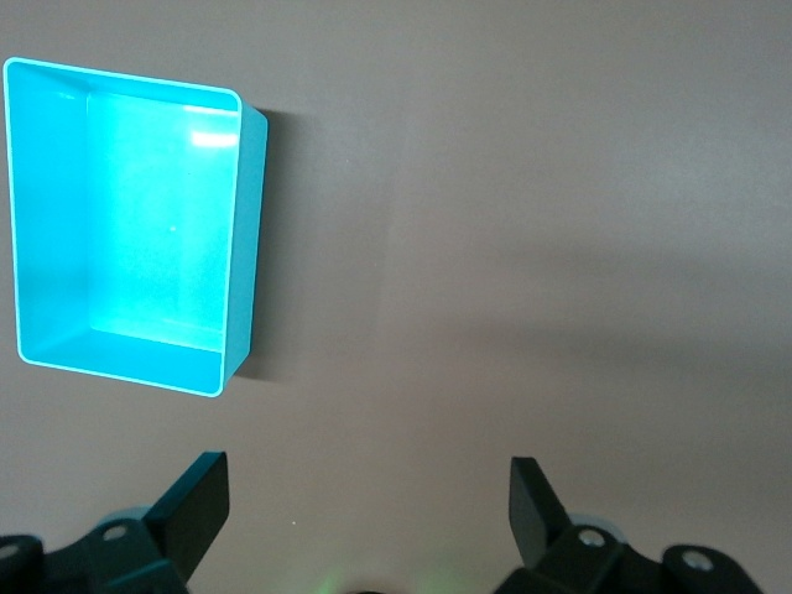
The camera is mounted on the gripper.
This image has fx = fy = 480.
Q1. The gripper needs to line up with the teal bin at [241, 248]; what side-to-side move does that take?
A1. Left: 16.6cm

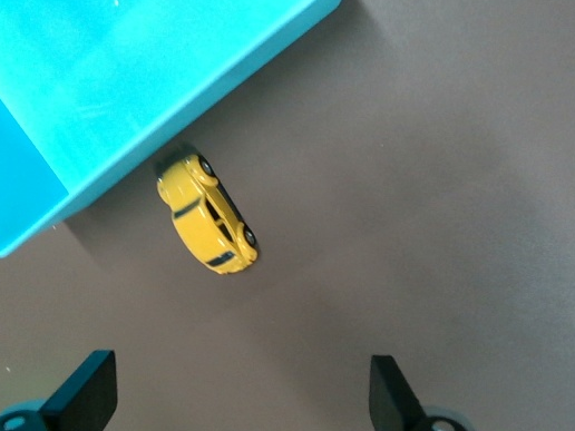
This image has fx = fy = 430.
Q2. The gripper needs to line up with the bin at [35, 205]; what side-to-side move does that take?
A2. Left: 19.7cm

